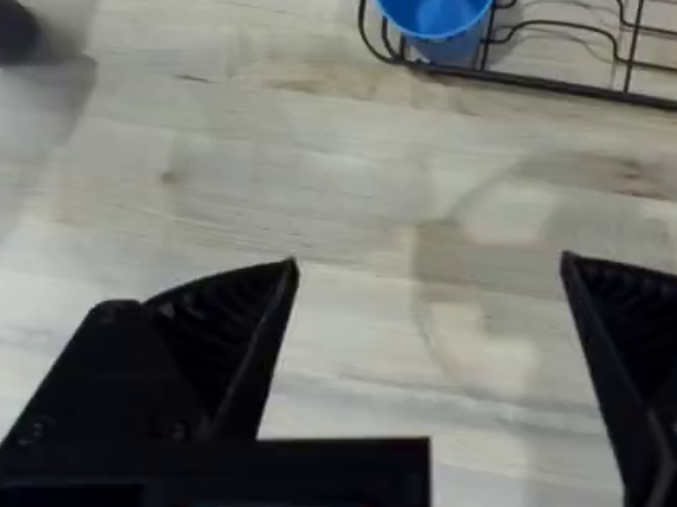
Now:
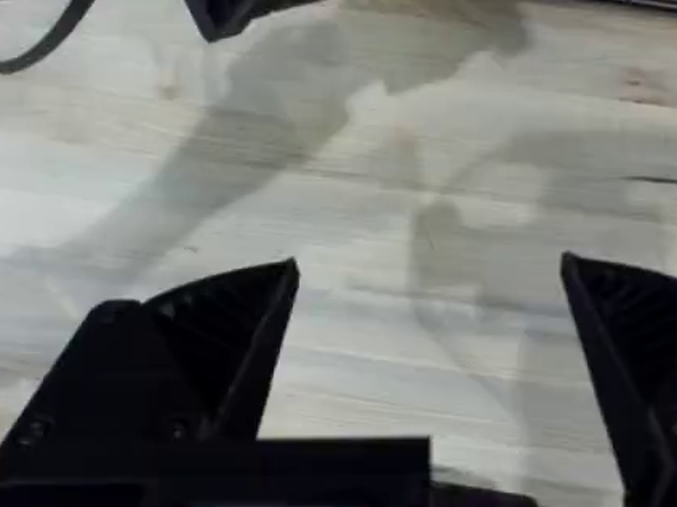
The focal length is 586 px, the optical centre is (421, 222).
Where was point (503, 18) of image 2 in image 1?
[498, 110]
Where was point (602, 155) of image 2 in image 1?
[599, 248]
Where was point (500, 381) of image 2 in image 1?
[494, 476]
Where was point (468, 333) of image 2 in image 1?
[462, 425]
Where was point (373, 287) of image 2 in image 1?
[367, 376]
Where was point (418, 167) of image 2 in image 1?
[414, 255]
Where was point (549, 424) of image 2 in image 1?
out of view
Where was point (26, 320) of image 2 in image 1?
[15, 401]
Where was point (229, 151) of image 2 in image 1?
[225, 236]
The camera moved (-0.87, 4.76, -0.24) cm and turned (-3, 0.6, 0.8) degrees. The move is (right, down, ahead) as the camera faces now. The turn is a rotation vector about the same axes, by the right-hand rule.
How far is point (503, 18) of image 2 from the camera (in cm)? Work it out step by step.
In image 1: (498, 110)
Lens distortion: small
Corrected for the turn = (498, 110) rotated by (3, -0.6, -0.8) degrees = (491, 77)
Parallax in y = 77 - 18 = 59 px
Pixels from centre = 77 - 222 = -145 px
Depth = (focal length * move down - pixels from centre * move ahead) / parallax = (586 * 4.76 - (-145) * (-0.24)) / 59 = (2789.36 - 34.8) / 59 = 2754.56 / 59 = 46.7 cm
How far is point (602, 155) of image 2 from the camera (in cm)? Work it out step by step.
In image 1: (599, 248)
Lens distortion: small
Corrected for the turn = (599, 248) rotated by (3, -0.6, -0.8) degrees = (592, 215)
Parallax in y = 215 - 155 = 60 px
Pixels from centre = 215 - 222 = -7 px
Depth = (focal length * move down - pixels from centre * move ahead) / parallax = (586 * 4.76 - (-7) * (-0.24)) / 60 = (2789.36 - 1.68) / 60 = 2787.68 / 60 = 46.5 cm
